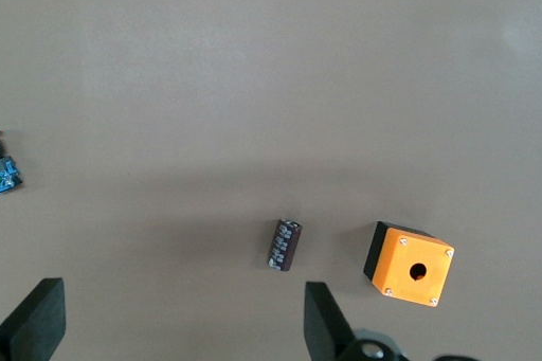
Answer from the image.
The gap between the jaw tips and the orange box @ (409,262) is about seventeen inches.
